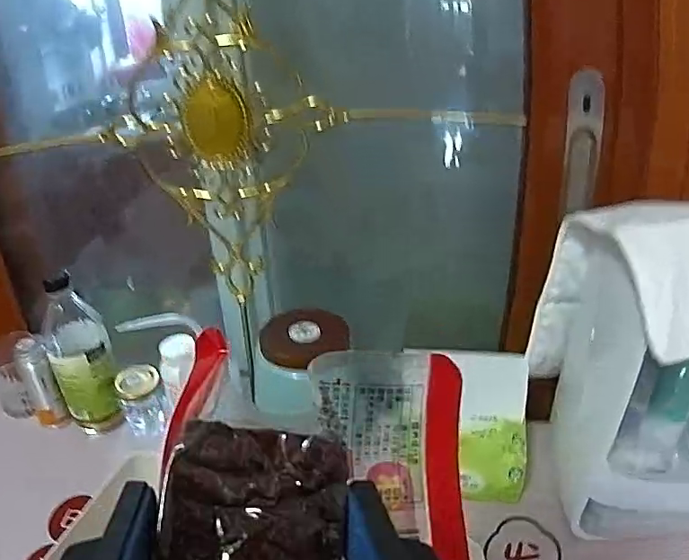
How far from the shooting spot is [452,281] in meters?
0.57

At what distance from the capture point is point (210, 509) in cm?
10.5

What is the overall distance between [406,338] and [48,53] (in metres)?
0.49

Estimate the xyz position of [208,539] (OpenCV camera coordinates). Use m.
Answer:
(-0.027, 0.054, 0.103)

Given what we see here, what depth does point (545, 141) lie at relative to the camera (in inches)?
18.68

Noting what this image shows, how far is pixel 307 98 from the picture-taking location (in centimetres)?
48.7

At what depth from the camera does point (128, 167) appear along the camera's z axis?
528mm

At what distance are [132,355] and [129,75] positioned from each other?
0.33m

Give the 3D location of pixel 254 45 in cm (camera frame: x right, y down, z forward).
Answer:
(-7.4, -21.5, 46.5)

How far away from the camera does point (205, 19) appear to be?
45.2 cm

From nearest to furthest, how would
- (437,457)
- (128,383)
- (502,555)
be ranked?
(437,457) → (502,555) → (128,383)

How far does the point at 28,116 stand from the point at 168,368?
31.9cm

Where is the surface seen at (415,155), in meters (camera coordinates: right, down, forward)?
(0.069, -0.117, 0.508)

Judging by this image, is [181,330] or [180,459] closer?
[180,459]

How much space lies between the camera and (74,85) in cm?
48.9

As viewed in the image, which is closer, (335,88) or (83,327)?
(335,88)

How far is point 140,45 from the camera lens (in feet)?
1.53

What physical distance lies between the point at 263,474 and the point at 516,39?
460 millimetres

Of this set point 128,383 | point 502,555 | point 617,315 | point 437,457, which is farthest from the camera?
point 128,383

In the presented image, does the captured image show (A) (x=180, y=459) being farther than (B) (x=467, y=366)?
No

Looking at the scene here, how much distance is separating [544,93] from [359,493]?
1.453 ft

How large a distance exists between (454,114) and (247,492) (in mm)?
443

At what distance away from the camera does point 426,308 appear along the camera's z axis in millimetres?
588
